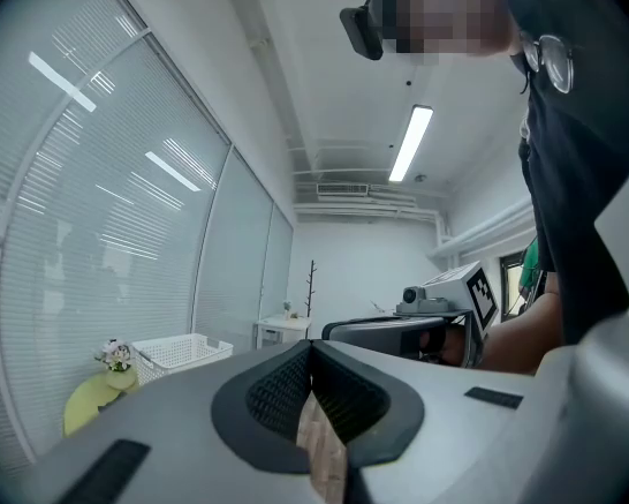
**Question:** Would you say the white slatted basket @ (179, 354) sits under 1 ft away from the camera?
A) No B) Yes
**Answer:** A

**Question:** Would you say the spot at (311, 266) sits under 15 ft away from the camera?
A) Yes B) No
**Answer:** A

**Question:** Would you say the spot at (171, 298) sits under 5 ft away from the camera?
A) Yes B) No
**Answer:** A

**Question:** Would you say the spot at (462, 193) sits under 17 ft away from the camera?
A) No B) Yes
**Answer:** B

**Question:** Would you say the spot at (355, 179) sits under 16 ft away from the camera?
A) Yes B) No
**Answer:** A

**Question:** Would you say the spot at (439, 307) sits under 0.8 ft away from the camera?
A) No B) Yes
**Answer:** B

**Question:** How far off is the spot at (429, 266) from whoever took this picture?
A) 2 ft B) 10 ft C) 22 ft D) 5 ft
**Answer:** B

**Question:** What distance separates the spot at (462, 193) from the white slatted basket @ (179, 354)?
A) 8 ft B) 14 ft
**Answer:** B

